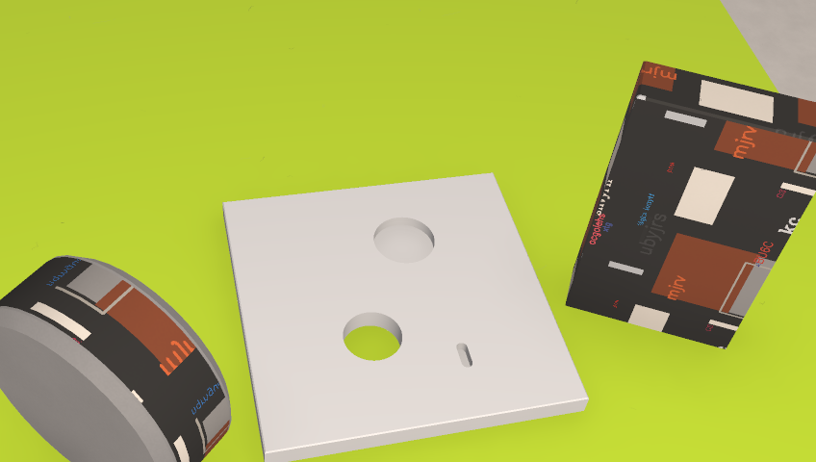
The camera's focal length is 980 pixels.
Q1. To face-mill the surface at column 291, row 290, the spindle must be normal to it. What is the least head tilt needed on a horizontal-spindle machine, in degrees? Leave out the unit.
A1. 90

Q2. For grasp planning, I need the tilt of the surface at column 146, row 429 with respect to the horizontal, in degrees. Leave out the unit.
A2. 69

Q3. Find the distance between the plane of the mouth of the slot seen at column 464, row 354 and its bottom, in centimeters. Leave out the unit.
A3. 0.4

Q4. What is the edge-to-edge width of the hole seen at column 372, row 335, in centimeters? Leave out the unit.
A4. 2.4

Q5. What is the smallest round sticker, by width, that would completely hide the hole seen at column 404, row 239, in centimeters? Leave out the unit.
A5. 2.7

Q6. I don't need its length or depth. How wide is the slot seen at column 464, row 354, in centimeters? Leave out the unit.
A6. 0.4

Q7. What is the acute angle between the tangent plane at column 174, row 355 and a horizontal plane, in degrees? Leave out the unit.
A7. 41

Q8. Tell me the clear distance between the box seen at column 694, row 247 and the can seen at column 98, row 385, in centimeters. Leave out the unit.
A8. 15.6

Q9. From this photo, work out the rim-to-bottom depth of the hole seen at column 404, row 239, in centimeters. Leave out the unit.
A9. 0.5

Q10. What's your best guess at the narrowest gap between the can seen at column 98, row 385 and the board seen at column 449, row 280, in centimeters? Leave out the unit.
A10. 1.9

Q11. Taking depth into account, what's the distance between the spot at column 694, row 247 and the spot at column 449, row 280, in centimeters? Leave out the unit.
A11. 10.2

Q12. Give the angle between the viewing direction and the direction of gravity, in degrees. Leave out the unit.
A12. 43

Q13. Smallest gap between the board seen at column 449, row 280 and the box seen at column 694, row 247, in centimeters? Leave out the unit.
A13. 1.1

